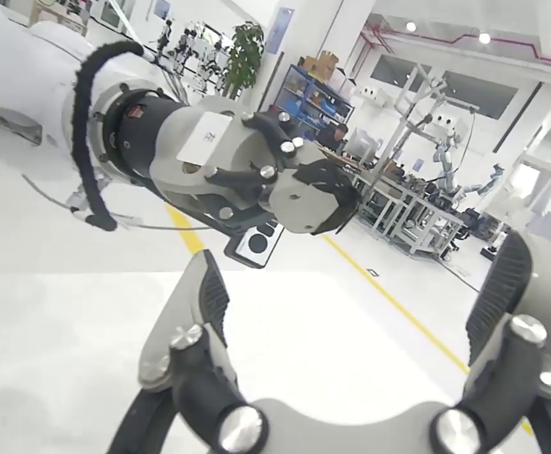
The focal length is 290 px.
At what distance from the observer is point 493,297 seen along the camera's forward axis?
0.074 metres

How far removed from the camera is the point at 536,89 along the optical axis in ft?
14.934

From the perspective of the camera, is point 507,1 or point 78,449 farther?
point 507,1

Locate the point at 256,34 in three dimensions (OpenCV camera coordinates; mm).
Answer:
(-256, -3491, 5479)

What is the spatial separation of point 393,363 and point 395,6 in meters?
7.573

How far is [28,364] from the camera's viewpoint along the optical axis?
334mm

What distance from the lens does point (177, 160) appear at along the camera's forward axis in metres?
0.190

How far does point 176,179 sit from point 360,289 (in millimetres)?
2341

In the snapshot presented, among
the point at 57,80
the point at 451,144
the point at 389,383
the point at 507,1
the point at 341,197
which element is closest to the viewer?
the point at 341,197

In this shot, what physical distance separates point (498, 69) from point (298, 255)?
6097mm

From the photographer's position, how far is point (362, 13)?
15.815 ft

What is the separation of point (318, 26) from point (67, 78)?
5.734 metres

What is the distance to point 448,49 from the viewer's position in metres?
5.506

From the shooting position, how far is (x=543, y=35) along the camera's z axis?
3735 millimetres

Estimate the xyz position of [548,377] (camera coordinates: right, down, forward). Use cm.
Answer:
(6.8, 3.8, 5.5)

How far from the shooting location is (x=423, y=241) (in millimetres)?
3991

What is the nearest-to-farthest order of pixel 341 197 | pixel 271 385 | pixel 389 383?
1. pixel 341 197
2. pixel 271 385
3. pixel 389 383

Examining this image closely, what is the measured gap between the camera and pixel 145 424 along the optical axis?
0.077m

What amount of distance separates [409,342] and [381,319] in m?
0.255

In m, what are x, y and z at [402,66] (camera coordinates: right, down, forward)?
(2.931, -3.727, 6.052)

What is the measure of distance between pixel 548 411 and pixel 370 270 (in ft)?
9.495

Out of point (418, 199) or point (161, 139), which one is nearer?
point (161, 139)

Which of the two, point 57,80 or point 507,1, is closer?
point 57,80
